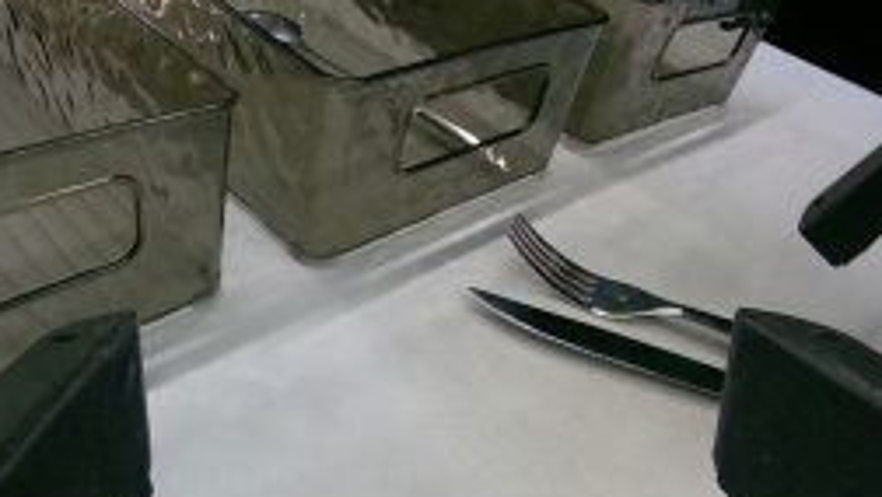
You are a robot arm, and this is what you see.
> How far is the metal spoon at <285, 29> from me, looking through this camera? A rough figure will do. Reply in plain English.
Along the camera's viewing axis, the metal spoon at <285, 29> is 17 inches out.
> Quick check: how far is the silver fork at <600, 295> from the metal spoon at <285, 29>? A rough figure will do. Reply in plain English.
The 3D distance between the silver fork at <600, 295> and the metal spoon at <285, 29> comes to 10 inches.
